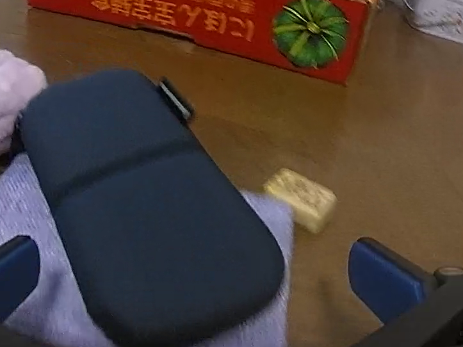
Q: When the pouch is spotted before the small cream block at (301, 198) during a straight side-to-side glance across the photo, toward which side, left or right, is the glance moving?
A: right
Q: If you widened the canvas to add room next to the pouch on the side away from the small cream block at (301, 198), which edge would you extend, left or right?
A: left
